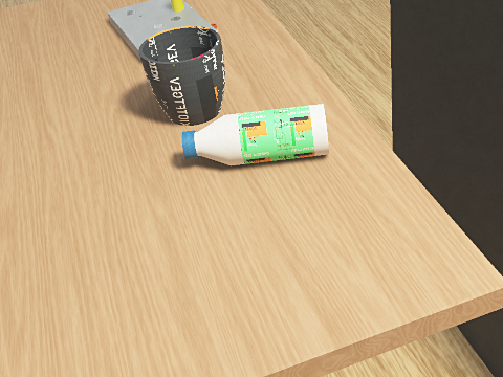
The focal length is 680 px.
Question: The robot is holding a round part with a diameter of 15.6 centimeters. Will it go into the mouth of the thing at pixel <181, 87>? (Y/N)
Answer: N

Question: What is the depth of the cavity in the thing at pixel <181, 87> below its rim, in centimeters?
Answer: 8.6

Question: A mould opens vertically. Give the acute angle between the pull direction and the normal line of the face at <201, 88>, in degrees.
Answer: 84

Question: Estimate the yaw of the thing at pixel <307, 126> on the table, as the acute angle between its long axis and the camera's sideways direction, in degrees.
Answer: 1

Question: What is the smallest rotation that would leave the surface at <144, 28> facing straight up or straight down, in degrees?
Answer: 0

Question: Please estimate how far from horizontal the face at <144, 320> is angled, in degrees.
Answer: 0

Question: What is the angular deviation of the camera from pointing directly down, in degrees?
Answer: 53

